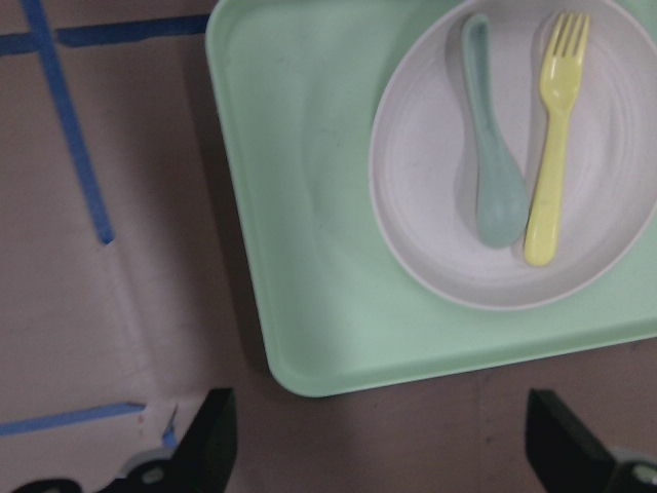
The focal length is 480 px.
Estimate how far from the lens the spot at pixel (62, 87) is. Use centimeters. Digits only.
26.4
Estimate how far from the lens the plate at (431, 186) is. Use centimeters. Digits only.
31.7
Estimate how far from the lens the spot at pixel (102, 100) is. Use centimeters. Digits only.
26.9
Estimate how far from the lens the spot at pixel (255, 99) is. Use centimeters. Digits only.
28.4
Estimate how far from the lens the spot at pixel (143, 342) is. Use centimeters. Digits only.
31.6
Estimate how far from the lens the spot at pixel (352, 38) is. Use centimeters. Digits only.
28.2
